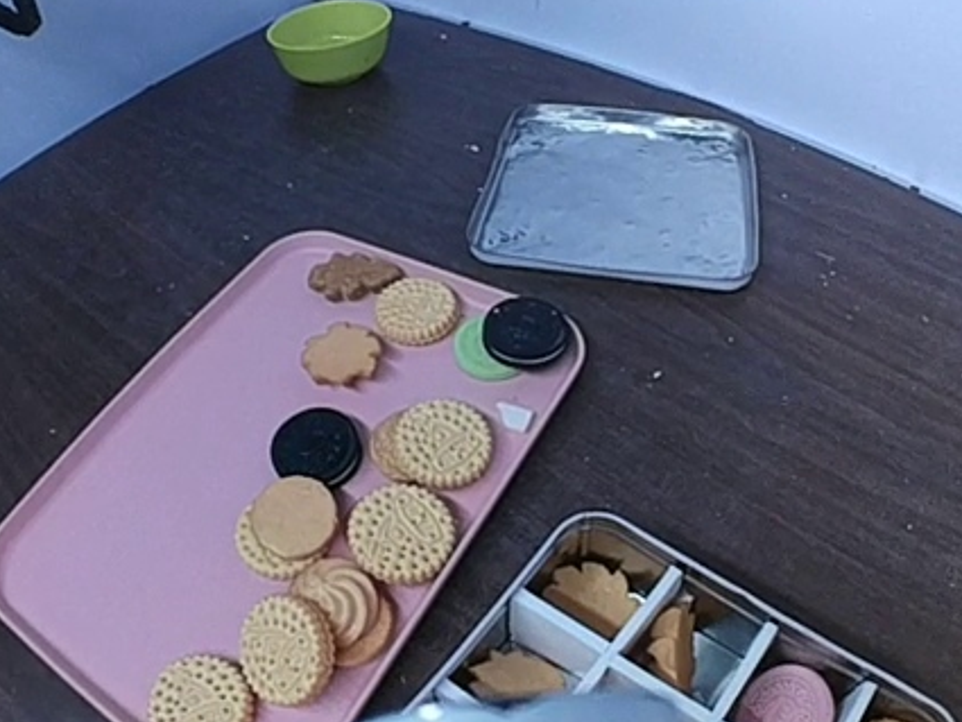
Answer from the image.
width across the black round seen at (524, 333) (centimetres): 4.6
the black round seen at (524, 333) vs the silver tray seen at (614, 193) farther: silver tray
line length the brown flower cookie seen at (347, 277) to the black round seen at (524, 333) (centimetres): 12.1
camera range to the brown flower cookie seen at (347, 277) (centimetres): 45.6
